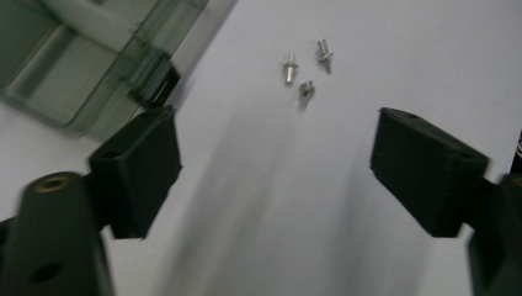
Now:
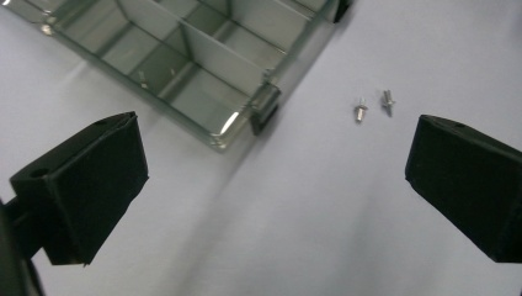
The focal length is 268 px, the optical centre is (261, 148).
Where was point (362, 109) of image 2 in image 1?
[292, 67]
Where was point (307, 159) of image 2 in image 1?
[225, 138]
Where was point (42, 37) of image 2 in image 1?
out of view
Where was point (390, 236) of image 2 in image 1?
[333, 220]
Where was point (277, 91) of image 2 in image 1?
[161, 54]
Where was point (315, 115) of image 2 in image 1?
[234, 80]
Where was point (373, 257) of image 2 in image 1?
[313, 248]
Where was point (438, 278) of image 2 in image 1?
[390, 261]
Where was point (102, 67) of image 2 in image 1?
out of view
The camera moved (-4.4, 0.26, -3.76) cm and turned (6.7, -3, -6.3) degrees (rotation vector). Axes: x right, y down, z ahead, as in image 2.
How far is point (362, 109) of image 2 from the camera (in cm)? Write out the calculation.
In image 1: (292, 67)
Lens distortion: small
With the camera's turn undone = (292, 67) rotated by (-6.7, 3, 6.3) degrees = (312, 104)
Disparity in x = 312 - 362 = -50 px
Pixels from centre = 312 - 261 = 51 px
Depth = (focal length · move right - pixels from centre · move ahead) / disparity = (268 · (-4.4) - 51 · (-3.76)) / (-50) = (-1179.2 - (-191.76)) / (-50) = -987.44 / (-50) = 19.7 cm
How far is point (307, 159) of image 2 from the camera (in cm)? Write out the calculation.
In image 1: (225, 138)
Lens distortion: small
With the camera's turn undone = (225, 138) rotated by (-6.7, 3, 6.3) degrees = (239, 166)
Disparity in x = 239 - 307 = -68 px
Pixels from centre = 239 - 261 = -22 px
Depth = (focal length · move right - pixels from centre · move ahead) / disparity = (268 · (-4.4) - (-22) · (-3.76)) / (-68) = (-1179.2 - 82.72) / (-68) = -1261.92 / (-68) = 18.6 cm
